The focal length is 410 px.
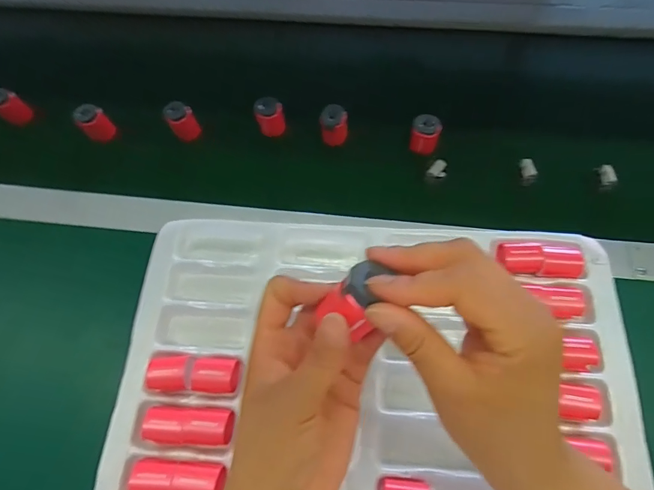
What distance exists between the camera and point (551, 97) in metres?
0.599

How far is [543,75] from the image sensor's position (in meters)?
0.607

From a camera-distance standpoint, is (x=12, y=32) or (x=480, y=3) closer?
(x=480, y=3)

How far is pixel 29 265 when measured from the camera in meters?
0.754

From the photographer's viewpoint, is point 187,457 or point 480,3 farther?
point 480,3

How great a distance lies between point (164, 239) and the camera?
1.425 ft

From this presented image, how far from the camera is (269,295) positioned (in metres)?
0.257

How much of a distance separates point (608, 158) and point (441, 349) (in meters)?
0.494

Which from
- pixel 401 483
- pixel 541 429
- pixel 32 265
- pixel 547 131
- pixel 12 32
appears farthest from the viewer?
pixel 12 32

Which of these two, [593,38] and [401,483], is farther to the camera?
[593,38]

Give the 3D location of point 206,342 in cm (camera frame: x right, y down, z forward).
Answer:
(-12.5, 10.2, 43.8)

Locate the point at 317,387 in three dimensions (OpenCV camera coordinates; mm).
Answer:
(-5, 75, 218)

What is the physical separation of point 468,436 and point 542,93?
1.895 ft

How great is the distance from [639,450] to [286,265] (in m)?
0.350

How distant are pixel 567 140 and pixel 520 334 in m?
0.515

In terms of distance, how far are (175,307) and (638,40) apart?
670 millimetres

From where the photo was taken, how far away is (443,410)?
0.202 metres

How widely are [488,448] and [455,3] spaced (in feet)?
2.192

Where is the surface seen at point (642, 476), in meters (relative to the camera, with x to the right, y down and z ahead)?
(0.259, 0.190, 0.332)

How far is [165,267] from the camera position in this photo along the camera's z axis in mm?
428

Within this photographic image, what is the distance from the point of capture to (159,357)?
388mm

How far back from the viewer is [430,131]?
0.467 m

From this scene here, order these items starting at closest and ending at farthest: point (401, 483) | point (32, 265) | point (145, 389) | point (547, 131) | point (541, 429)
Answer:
point (541, 429), point (401, 483), point (145, 389), point (547, 131), point (32, 265)
